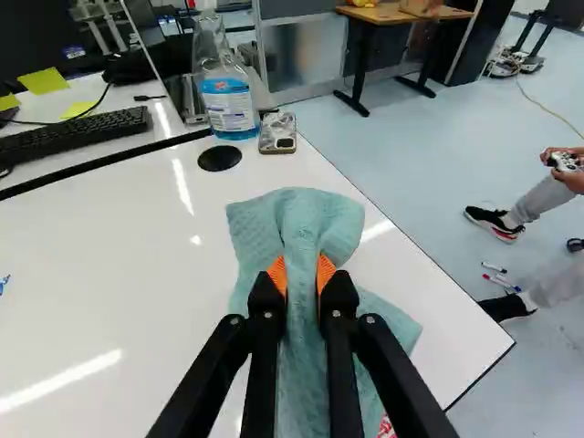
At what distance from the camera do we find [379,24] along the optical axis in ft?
5.053

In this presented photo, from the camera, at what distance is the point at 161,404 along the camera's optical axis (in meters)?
0.209

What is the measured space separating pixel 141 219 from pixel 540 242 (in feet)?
6.363

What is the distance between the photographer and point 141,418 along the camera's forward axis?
202 millimetres

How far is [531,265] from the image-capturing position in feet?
3.874

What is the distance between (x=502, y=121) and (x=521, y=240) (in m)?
1.534

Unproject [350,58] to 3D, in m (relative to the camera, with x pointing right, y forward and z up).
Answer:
(0.506, 2.170, 1.686)

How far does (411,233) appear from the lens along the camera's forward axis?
1.320 metres

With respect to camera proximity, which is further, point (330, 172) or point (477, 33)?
point (477, 33)

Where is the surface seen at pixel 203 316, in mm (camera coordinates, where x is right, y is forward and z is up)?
(-116, 261, -107)

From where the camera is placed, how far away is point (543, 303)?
868mm

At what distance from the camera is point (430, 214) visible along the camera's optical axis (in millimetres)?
1406

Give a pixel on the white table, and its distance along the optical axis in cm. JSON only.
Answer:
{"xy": [110, 275], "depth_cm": 29.3}

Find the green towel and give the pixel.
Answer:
[309,220]

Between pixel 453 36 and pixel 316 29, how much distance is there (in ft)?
4.939

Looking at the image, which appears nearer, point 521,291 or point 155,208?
point 155,208

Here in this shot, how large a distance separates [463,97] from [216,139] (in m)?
3.068

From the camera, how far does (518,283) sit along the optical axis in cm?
111.8

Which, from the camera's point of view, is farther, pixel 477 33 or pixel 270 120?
pixel 477 33
